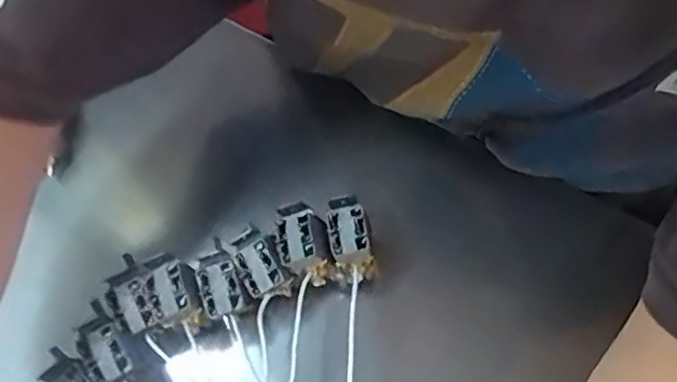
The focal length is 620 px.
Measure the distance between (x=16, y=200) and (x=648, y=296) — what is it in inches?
13.12

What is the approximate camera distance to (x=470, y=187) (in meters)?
0.48

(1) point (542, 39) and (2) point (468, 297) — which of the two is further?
(2) point (468, 297)

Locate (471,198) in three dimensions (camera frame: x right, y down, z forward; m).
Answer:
(0.104, 0.006, 0.483)

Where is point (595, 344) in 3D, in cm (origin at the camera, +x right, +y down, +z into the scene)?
(18.8, 11.2, 45.4)

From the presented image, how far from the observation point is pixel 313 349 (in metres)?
0.41

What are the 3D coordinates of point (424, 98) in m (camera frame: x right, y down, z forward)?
(0.054, -0.059, 0.393)

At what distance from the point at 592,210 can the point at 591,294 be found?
64 mm

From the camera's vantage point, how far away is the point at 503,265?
477 mm

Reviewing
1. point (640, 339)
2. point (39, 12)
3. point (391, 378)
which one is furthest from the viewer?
point (391, 378)

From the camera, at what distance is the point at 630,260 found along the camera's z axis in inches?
18.37

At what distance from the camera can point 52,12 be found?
258 mm

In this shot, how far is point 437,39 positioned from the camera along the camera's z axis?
1.080 feet

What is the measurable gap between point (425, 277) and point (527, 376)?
10.2cm

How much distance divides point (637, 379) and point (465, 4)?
22.0cm

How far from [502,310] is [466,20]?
0.25 m

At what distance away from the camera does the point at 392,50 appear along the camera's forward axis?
1.161ft

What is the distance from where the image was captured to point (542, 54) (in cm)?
30.3

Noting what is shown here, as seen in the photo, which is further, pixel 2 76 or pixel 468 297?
pixel 468 297

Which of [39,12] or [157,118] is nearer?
[39,12]

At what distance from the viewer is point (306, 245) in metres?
0.37

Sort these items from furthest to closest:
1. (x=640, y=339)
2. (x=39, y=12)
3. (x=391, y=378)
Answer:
(x=391, y=378) > (x=640, y=339) > (x=39, y=12)

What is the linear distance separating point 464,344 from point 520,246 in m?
0.09
